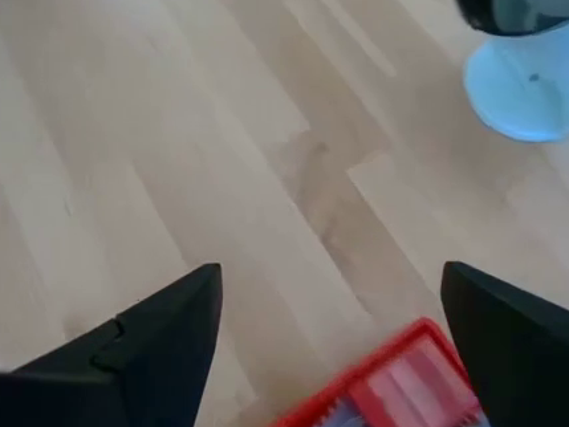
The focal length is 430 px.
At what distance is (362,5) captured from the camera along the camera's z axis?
393 mm

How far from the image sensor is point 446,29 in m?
0.382

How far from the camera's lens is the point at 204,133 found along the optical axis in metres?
0.352

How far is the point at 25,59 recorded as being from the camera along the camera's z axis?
38.0 centimetres

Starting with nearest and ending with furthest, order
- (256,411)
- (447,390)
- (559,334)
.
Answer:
(559,334) < (447,390) < (256,411)

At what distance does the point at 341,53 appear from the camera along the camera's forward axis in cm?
37.6

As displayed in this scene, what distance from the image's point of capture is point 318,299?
12.02 inches

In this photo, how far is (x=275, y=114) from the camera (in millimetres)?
356

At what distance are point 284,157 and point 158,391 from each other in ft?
0.930

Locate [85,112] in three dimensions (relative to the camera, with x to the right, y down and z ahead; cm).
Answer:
(-16.5, -8.4, 36.1)

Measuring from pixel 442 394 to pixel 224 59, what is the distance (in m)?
0.307

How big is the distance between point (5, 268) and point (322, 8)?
339 millimetres

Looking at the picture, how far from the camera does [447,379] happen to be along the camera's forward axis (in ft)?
0.745

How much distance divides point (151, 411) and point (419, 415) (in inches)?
7.58

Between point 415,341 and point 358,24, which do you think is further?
point 358,24

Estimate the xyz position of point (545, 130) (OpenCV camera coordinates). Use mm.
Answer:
(210, -67, 337)

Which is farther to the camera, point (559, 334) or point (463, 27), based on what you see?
point (463, 27)

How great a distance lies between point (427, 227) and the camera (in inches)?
12.63

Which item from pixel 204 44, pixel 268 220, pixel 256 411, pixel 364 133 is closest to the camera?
pixel 256 411

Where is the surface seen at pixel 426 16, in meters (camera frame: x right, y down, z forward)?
(0.130, -0.181, 0.388)

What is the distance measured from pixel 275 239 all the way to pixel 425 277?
0.112 meters

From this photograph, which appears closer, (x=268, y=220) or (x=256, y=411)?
(x=256, y=411)

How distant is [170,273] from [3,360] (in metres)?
0.123
